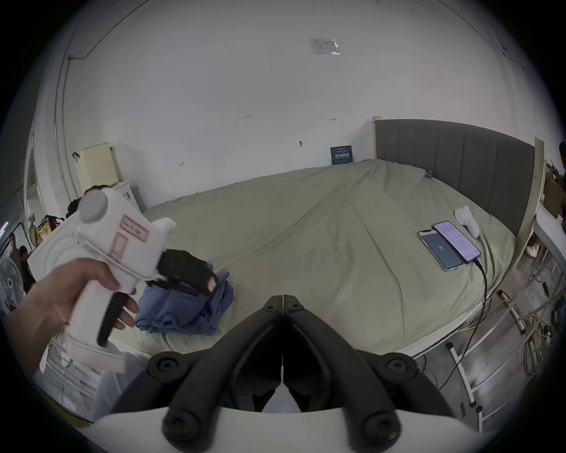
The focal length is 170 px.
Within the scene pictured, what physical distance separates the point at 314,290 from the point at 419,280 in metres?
0.22

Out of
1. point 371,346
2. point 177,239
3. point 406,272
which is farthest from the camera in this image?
point 177,239

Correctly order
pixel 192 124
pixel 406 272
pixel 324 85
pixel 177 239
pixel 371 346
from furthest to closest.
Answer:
pixel 192 124, pixel 324 85, pixel 177 239, pixel 406 272, pixel 371 346

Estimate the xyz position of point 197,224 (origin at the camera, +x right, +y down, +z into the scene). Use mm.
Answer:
(-356, -10, 641)

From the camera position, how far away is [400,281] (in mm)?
260

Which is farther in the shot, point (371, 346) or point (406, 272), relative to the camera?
point (406, 272)

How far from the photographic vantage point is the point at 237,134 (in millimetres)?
1097

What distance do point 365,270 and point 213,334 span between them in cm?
31.3

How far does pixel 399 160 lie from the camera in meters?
0.80

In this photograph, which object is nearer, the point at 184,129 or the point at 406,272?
the point at 406,272

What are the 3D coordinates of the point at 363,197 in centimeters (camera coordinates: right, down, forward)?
(29.6, -10.8, 56.3)

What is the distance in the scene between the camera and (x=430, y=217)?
1.269ft

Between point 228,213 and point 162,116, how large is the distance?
1.20 metres

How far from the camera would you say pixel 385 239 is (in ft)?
1.20

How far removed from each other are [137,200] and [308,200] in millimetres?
1775

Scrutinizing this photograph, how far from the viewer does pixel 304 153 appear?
118.9 cm

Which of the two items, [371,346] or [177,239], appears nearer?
[371,346]

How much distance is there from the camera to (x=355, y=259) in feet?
1.10

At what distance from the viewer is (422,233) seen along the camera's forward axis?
0.34 meters

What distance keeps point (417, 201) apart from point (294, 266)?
493mm

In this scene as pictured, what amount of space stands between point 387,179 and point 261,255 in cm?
64.1

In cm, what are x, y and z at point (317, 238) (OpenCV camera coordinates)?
(8.7, 3.1, 42.5)

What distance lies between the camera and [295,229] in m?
0.48
